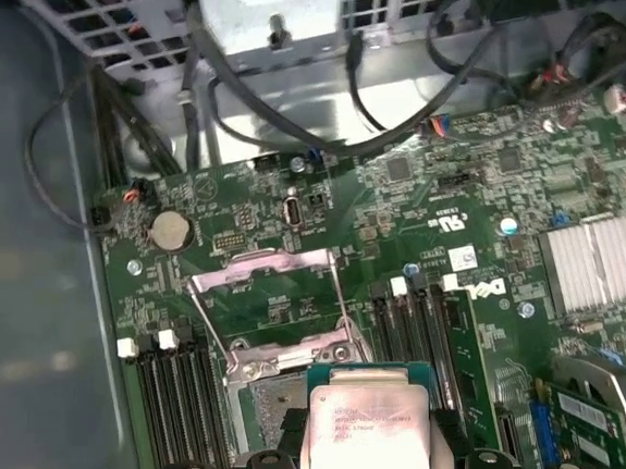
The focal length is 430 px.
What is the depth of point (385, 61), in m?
0.245
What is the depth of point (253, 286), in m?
0.224
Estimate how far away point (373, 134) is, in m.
0.240
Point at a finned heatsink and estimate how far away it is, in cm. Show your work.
Pixel: (593, 260)
Endpoints: (585, 223), (604, 305)
Size in the image = √((604 - 585)² + (305 - 223)²) = 84 px
True size ≈ 4.1 cm
Depth = focal length × true size / size in the image = 430 × 4.1 / 84 = 21.0 cm
